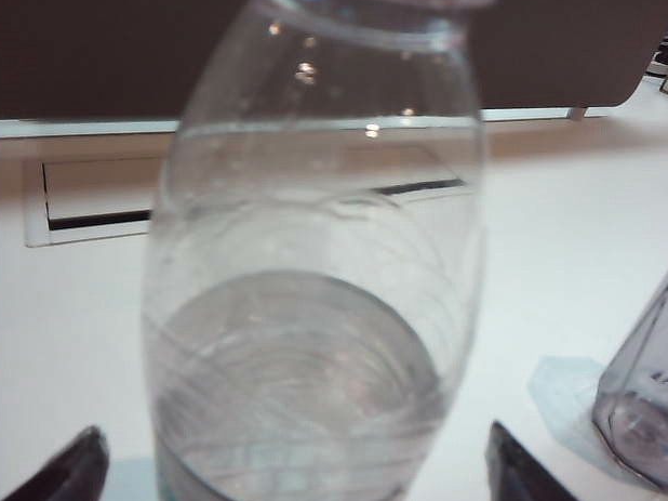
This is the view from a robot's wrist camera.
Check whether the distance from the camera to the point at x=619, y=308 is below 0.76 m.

yes

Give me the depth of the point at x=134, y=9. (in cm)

38.6

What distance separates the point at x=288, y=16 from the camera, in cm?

45.0

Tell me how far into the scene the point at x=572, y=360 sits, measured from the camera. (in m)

0.315

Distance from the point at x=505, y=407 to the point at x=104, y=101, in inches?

15.4

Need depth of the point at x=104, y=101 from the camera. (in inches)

16.6

